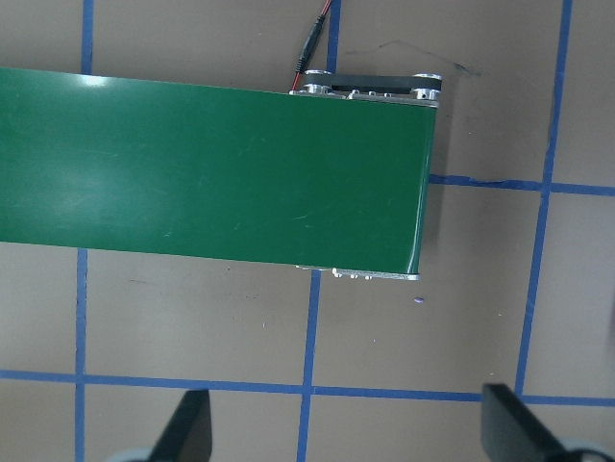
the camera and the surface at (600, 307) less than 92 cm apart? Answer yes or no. Yes
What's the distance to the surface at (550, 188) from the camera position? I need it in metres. Maybe 0.474 m.
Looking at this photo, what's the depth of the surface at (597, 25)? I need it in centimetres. Roughly 45.5 cm.
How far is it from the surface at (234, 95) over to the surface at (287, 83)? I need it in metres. Looks like 0.086 m.
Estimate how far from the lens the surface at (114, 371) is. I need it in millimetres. Close to 478 mm.
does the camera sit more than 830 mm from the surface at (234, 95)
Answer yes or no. No
